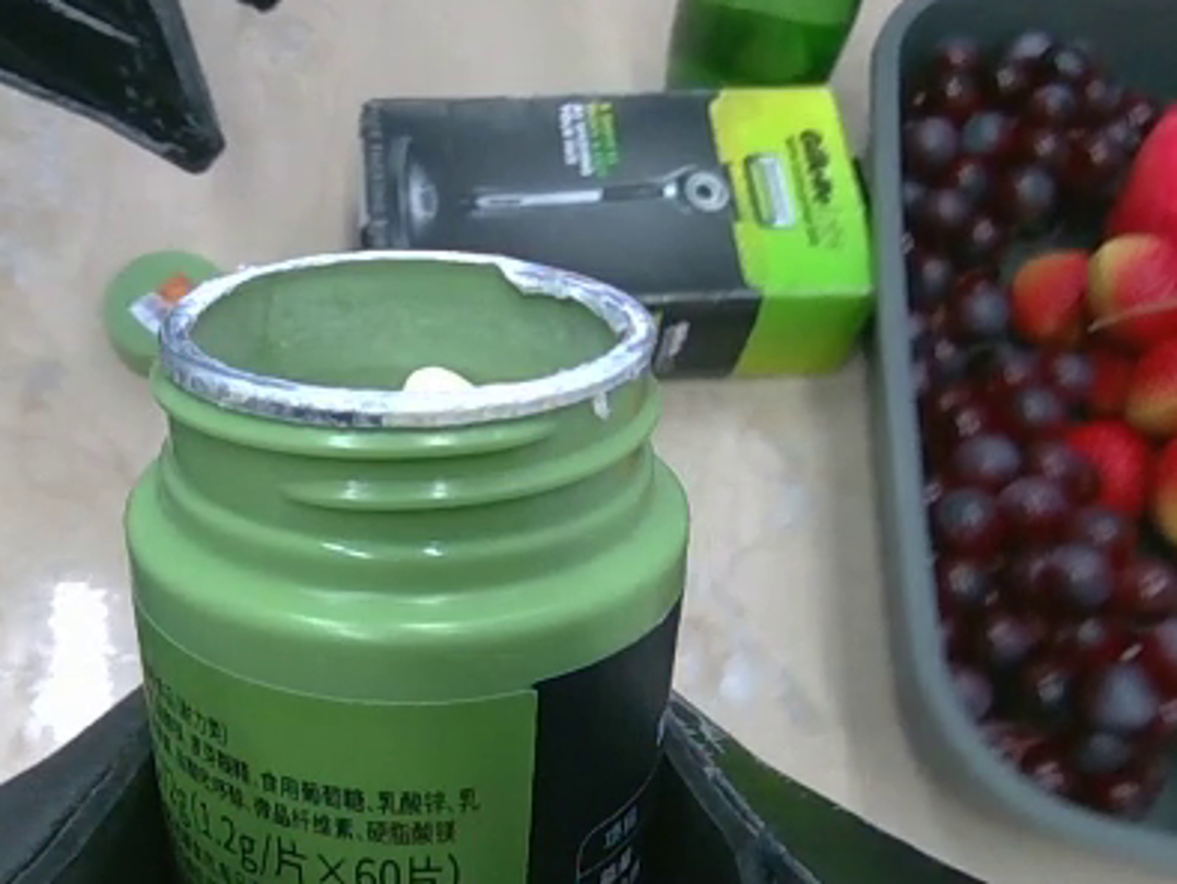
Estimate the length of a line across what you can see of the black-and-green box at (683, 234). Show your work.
Actual size ≈ 18.2 cm
Opposite edges: (362, 244), (867, 229)
Size in pixels = sqrt((867 - 362)^2 + (244 - 229)^2) = 505 px
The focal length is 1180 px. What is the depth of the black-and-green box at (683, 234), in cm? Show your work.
Distance = focal length * actual size / size in pixels = 1180 * 18.2 / 505 = 42.5 cm
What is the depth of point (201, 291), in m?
0.104
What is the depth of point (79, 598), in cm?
41.6
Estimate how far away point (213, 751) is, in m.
0.094
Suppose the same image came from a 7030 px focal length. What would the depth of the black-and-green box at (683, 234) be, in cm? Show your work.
Distance = focal length * actual size / size in pixels = 7030 * 18.2 / 505 = 253.4 cm
